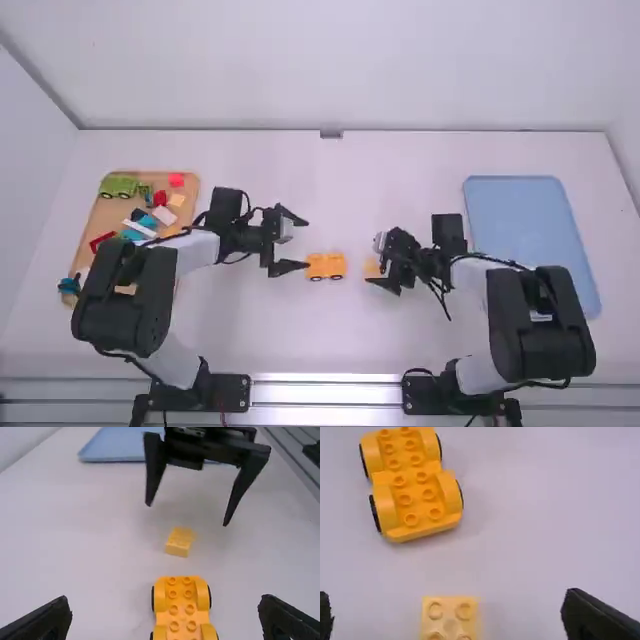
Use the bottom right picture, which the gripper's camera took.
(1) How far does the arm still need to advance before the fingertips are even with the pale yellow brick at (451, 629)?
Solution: 25 mm
